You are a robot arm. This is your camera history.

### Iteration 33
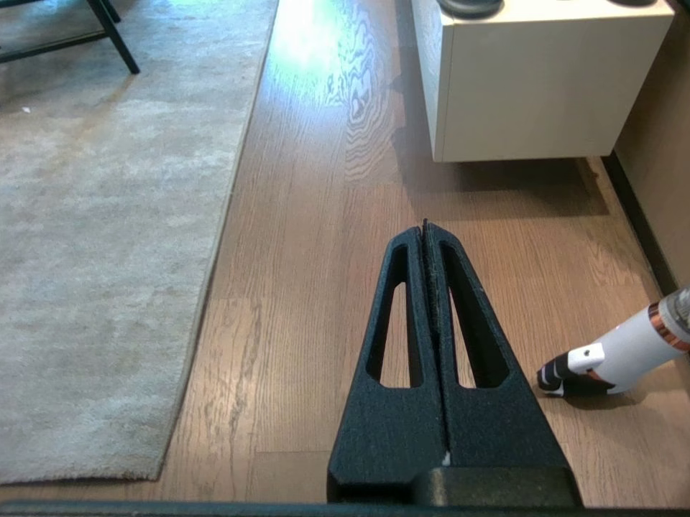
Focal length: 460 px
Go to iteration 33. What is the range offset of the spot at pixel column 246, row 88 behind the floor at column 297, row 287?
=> It's 43 cm farther away.
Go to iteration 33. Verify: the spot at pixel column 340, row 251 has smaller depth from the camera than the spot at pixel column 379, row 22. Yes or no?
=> Yes

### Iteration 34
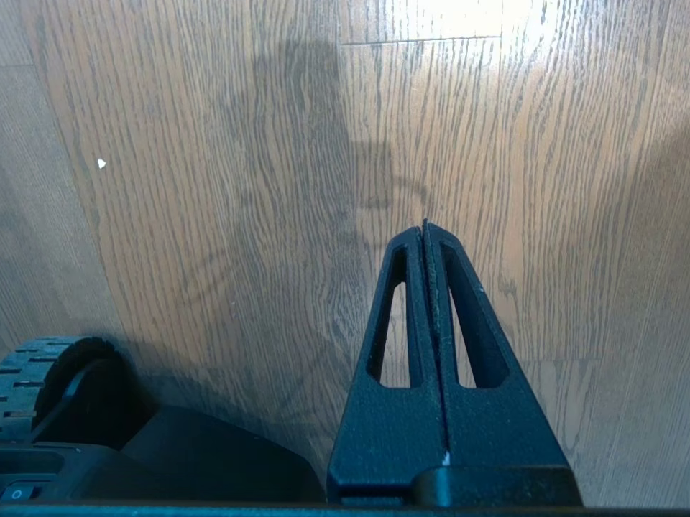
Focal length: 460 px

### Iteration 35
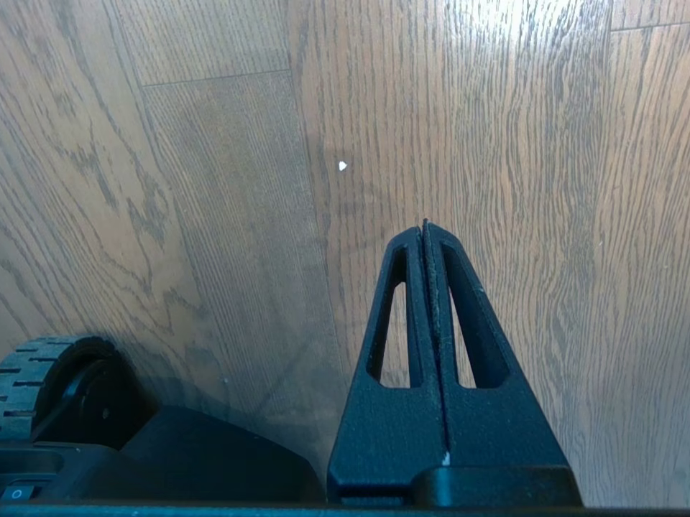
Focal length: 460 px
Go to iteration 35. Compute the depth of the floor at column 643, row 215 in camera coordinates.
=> The floor at column 643, row 215 sits about 40 cm away.
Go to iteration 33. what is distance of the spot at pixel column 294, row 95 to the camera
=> Somewhere near 134 cm.
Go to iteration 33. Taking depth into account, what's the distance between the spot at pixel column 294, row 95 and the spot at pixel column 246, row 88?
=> I'd say 15 cm.
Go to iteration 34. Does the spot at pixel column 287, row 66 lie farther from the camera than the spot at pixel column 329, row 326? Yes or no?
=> No
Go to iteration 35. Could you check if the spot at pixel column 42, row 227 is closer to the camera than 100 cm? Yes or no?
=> Yes
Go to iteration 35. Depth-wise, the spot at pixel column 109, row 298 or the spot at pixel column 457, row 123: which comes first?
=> That's the spot at pixel column 457, row 123.
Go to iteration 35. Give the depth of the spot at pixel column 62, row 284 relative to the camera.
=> It's 49 cm away.
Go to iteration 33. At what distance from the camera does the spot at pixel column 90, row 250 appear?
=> The depth is 104 cm.
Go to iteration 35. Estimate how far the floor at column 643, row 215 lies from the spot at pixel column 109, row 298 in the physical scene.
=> Straight line: 53 cm.
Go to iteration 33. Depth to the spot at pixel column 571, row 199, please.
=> Approximately 103 cm.
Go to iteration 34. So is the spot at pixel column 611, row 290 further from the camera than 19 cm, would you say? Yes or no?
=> Yes
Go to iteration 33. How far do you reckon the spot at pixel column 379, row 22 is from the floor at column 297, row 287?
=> Roughly 108 cm.
